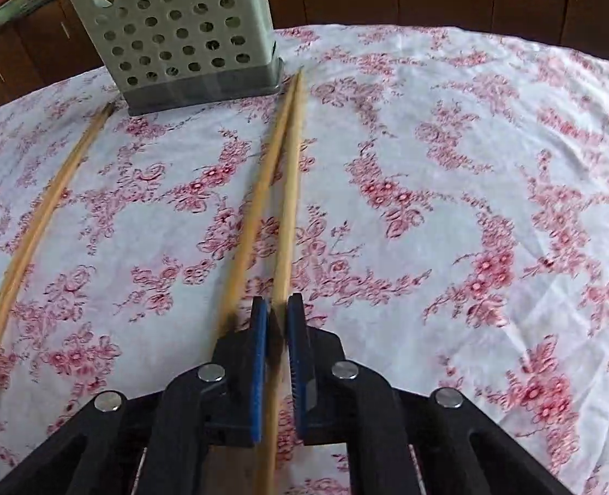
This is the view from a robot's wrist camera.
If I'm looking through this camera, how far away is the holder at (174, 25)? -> 173 mm or so.
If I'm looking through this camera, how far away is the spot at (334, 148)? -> 183 mm or so.
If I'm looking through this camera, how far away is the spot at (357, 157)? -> 178 mm or so.
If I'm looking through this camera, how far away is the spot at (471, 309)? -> 124 mm or so.
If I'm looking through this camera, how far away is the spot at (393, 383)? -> 113 mm or so.
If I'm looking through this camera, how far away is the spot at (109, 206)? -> 178 mm or so.
